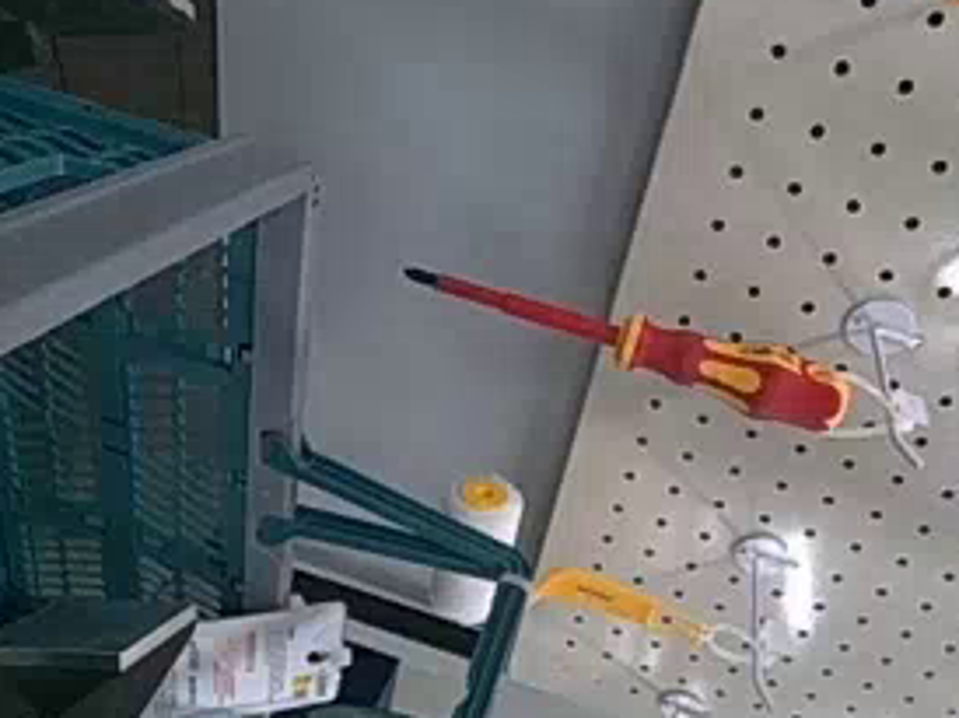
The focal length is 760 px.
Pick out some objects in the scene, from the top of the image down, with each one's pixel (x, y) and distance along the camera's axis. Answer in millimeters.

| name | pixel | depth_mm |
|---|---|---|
| metal pegboard hook | [876, 327] | 389 |
| red yellow screwdriver | [761, 383] | 324 |
| white paint roller | [488, 506] | 449 |
| metal pegboard hook | [757, 555] | 479 |
| yellow handled tool | [568, 586] | 432 |

